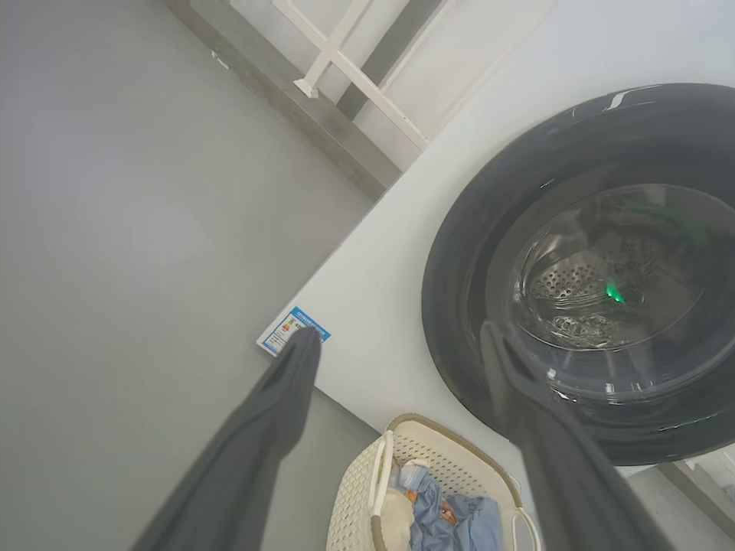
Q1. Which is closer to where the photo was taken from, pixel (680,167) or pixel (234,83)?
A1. Pixel (680,167)

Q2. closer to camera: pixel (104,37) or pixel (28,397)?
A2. Pixel (28,397)

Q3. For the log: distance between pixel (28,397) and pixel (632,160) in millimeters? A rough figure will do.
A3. 626 mm

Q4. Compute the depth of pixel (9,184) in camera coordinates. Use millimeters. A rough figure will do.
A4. 520 mm

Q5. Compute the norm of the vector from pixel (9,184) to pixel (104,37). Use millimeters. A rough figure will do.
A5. 497 mm

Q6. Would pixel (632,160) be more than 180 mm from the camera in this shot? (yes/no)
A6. Yes

